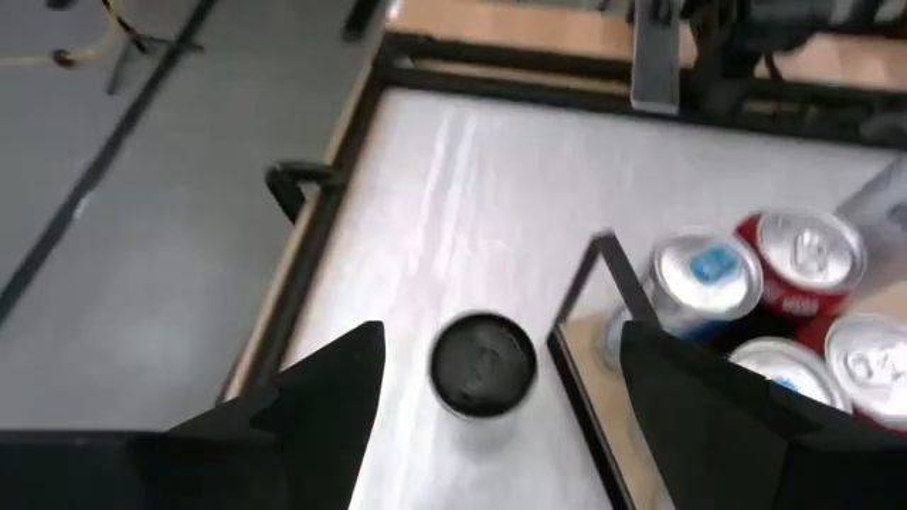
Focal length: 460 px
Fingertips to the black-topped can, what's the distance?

122 millimetres

